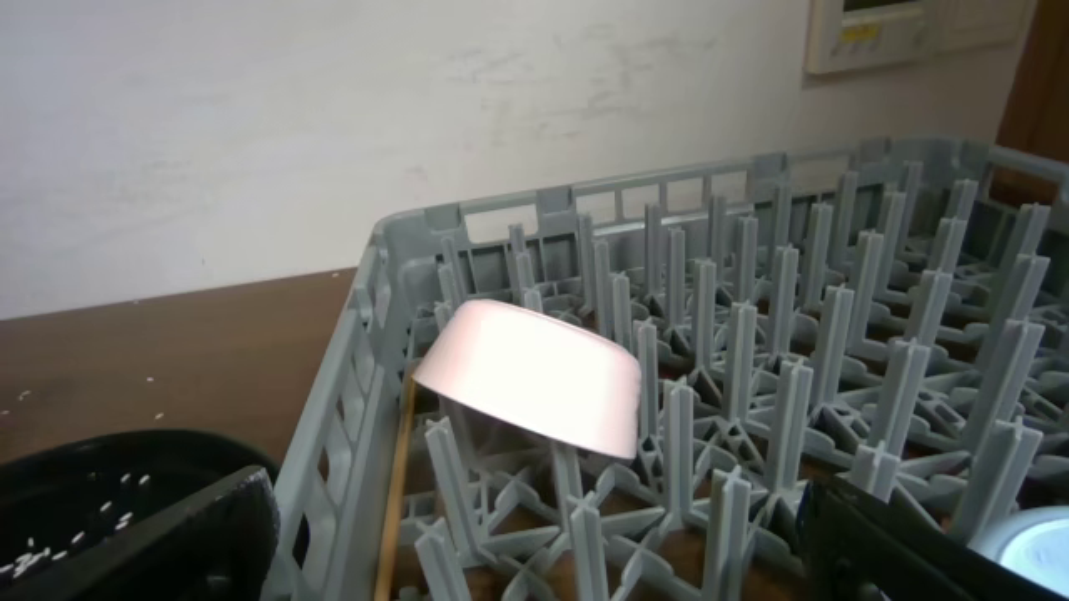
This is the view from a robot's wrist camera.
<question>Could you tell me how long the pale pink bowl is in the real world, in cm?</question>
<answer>close to 10.0 cm</answer>
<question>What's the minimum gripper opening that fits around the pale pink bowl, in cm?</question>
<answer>Around 5.0 cm, I'd say.</answer>
